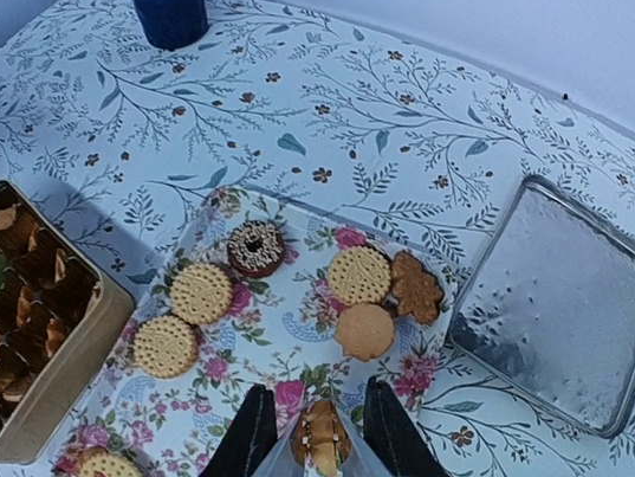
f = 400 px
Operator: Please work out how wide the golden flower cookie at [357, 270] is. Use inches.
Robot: 1.8 inches
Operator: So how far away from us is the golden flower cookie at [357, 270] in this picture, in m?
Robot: 0.291 metres
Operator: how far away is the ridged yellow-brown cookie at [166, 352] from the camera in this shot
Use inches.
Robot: 10.0 inches
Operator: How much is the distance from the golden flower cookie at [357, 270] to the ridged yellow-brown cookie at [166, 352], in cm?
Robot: 15.1 centimetres
